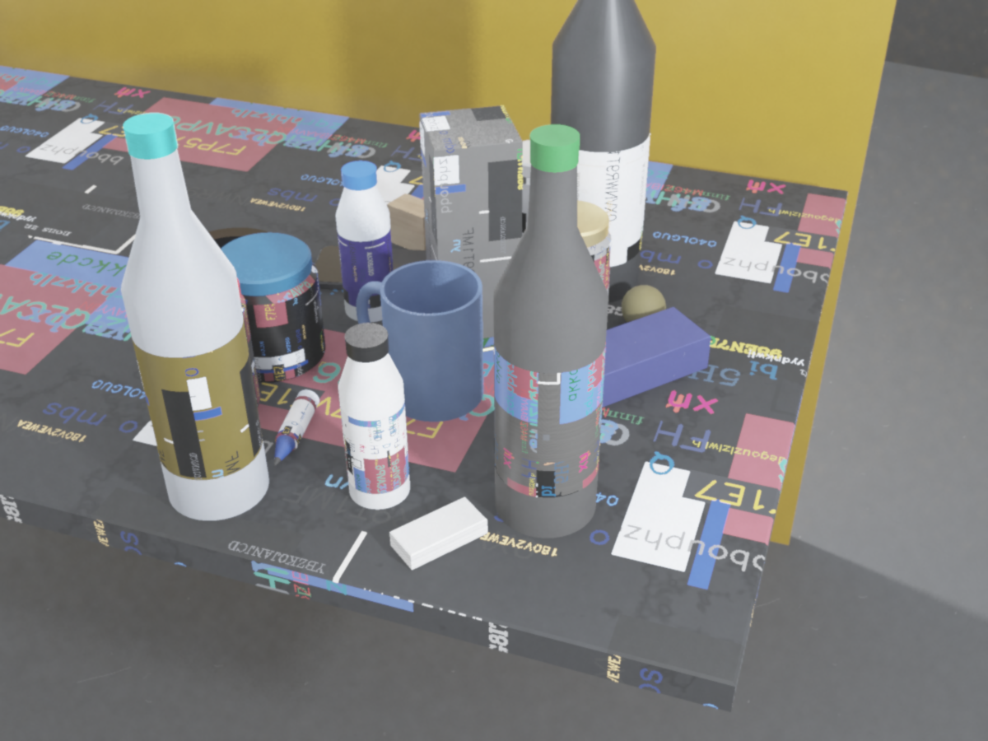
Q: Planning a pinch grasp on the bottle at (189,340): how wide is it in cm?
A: 7.3cm
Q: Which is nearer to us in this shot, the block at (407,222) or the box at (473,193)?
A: The box
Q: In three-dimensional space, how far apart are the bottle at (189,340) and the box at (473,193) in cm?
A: 29.3cm
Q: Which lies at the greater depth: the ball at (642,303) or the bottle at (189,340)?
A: The ball
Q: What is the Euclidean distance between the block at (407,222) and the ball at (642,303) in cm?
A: 26.3cm
